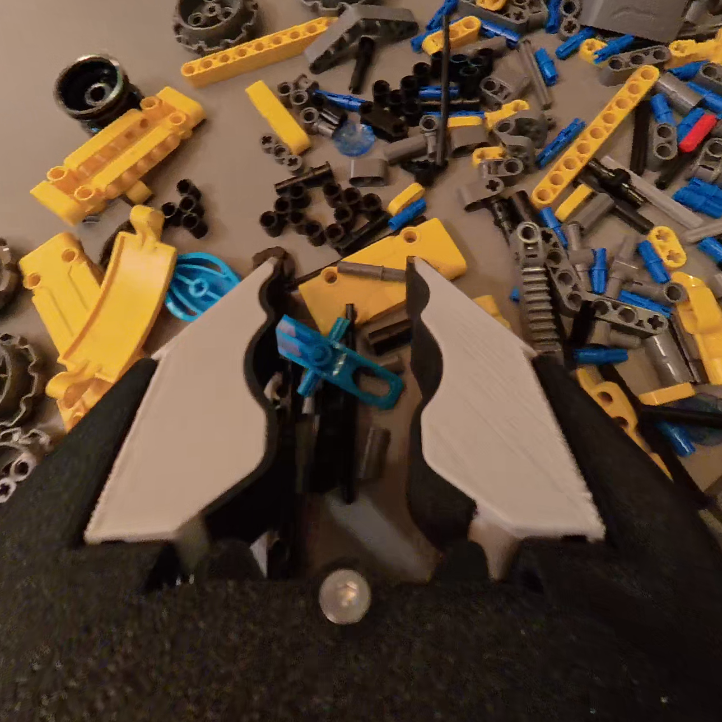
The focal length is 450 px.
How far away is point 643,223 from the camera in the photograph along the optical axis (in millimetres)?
155

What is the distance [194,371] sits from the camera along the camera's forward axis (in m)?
0.090

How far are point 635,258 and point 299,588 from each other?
156 mm

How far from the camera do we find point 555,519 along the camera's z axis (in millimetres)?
68

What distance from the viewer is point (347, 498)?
0.490 feet

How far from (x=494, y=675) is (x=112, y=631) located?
41mm

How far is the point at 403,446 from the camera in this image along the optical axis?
0.507 ft

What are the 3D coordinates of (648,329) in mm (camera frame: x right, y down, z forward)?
(91, -11, 146)

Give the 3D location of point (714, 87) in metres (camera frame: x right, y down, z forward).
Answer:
(0.130, -0.102, 0.159)

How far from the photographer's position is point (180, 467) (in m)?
0.073

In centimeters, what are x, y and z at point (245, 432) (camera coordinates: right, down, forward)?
(-2.0, 1.1, 7.8)

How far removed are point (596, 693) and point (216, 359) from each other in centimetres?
7.6

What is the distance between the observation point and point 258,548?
0.488ft

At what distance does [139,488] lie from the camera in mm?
69

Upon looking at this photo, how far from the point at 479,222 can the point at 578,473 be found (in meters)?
0.115

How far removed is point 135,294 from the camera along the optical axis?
0.160 m

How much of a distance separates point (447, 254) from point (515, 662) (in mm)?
127
